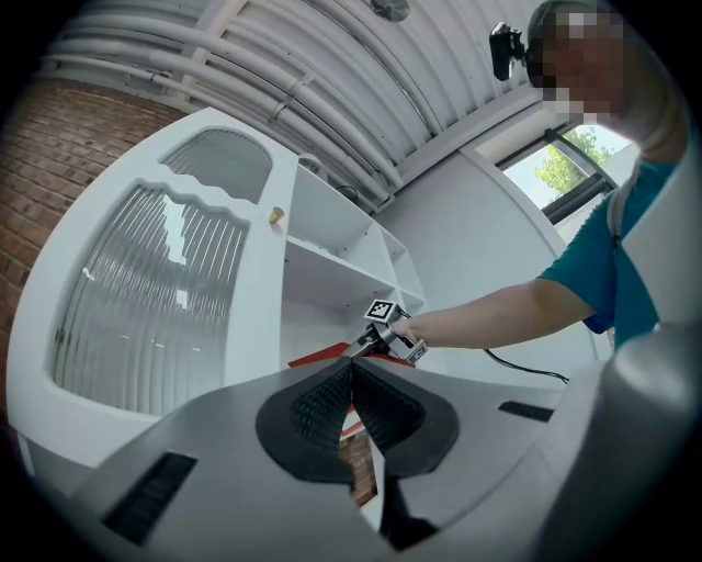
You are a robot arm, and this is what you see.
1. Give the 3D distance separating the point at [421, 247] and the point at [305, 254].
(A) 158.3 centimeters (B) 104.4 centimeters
B
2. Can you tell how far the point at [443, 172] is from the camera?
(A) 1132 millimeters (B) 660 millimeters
A
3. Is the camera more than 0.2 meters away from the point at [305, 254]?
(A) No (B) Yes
B
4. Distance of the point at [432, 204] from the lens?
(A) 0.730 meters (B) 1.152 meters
B
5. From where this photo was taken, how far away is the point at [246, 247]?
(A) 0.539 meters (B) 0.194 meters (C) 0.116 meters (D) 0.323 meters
B
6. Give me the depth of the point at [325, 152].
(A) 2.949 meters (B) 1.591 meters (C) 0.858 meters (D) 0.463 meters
C
